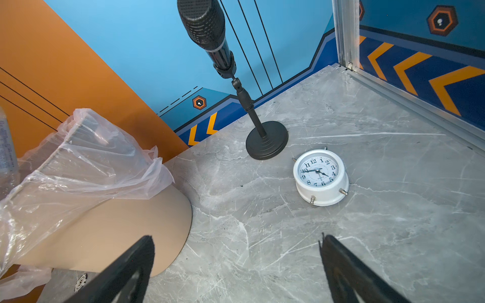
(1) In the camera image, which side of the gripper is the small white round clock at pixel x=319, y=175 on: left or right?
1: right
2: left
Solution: 1
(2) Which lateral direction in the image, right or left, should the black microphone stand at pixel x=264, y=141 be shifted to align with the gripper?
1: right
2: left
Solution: 2
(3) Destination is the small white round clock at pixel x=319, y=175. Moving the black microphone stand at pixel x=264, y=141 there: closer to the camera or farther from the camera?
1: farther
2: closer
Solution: 2
